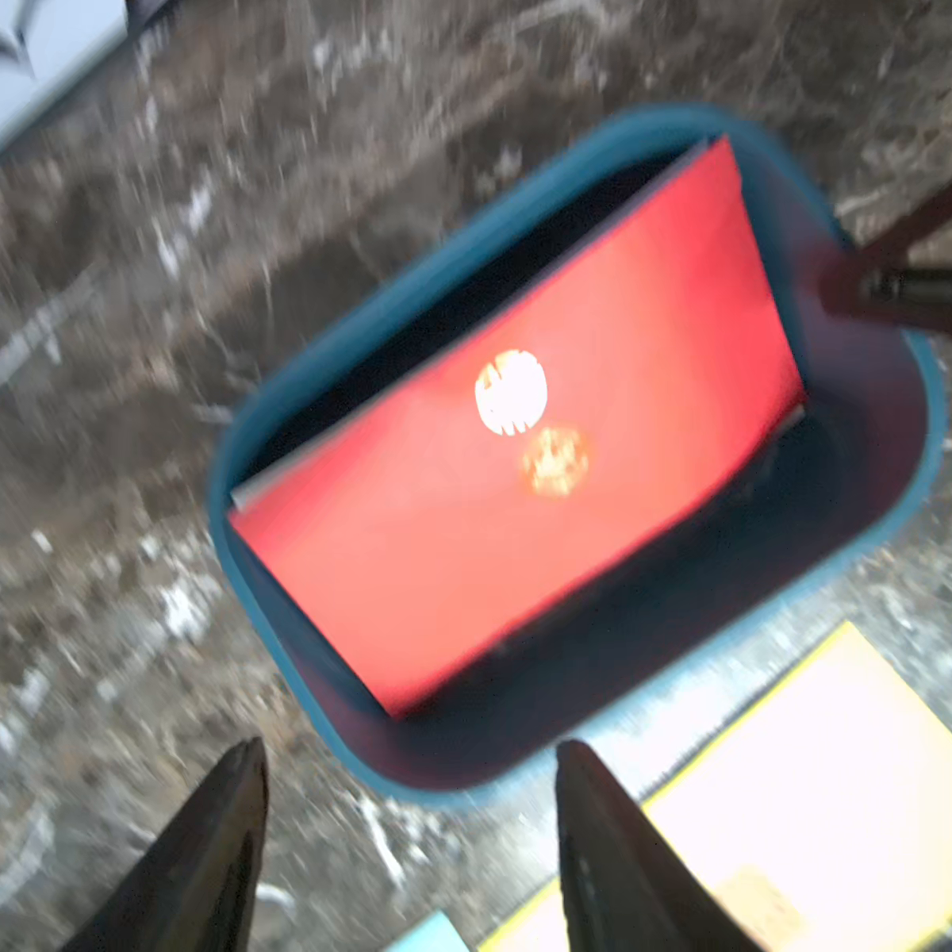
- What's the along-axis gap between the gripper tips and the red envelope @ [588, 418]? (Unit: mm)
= 133
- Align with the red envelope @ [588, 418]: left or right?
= right
